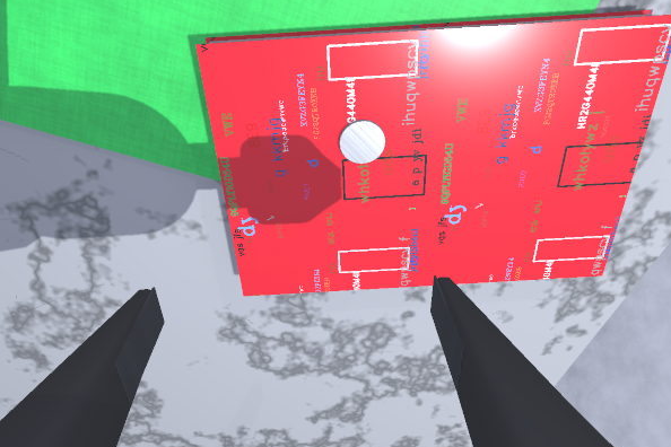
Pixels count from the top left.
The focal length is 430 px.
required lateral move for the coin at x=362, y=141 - Right
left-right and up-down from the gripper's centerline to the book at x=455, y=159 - Right 6.7 centimeters; up 1.4 centimeters
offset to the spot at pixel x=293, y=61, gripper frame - Left 0.2 centimeters; up 5.6 centimeters; forward 7.1 centimeters
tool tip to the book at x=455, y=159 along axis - 7.1 centimeters
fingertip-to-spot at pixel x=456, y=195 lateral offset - Right 7.0 centimeters
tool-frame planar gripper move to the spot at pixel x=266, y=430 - Left 3.1 centimeters; down 20.3 centimeters
